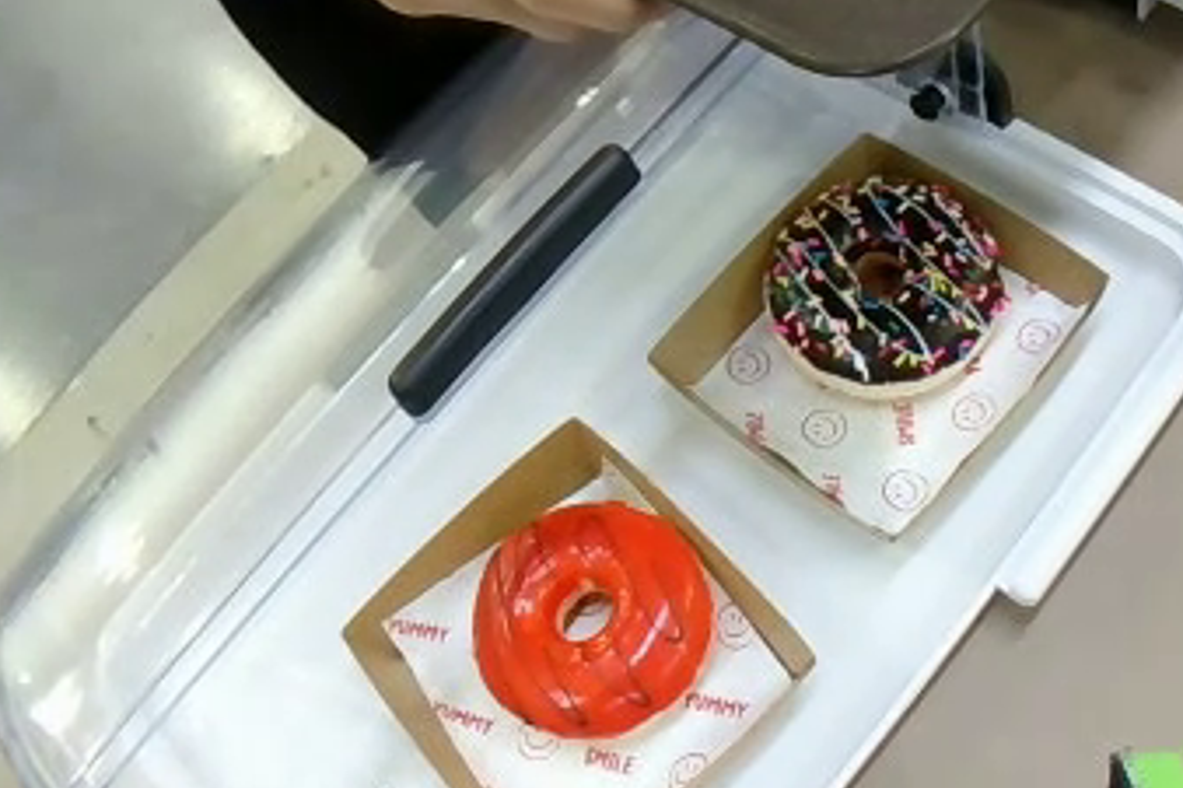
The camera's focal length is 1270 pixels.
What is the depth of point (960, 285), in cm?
48.8
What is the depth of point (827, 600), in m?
0.478
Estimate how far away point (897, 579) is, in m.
0.475
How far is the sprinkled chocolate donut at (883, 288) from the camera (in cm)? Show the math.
Real size ≈ 9.2 cm
Opposite edges: (805, 206), (960, 362)
Size in the image = sqrt((960 - 805)^2 + (362 - 206)^2) = 220 px
Distance from the camera = focal length * real size / size in the image = 1270 * 9.2 / 220 = 53.1 cm
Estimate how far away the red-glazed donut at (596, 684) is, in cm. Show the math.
Real size ≈ 9.1 cm
Opposite edges: (474, 619), (712, 619)
Size in the image = 712 - 474 = 238 px
Distance from the camera = focal length * real size / size in the image = 1270 * 9.1 / 238 = 48.6 cm
